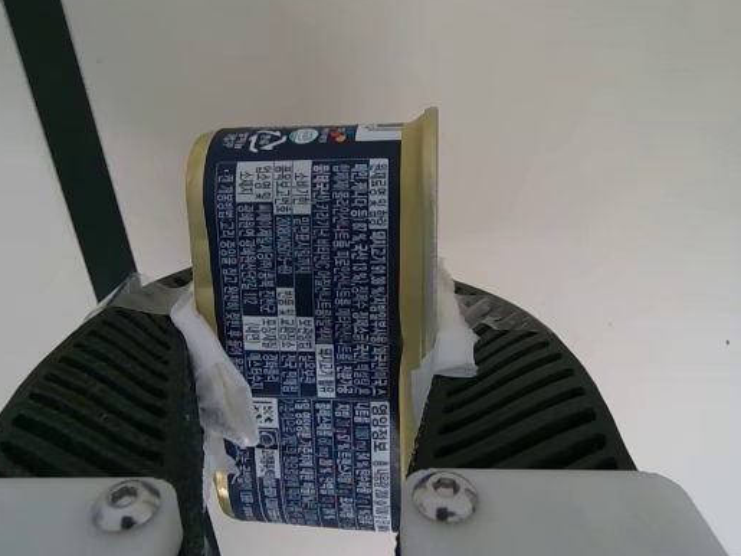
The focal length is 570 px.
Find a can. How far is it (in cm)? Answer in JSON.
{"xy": [314, 218], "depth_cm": 9.8}
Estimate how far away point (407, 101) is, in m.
0.188
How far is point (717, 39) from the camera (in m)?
0.183
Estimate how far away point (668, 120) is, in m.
0.193
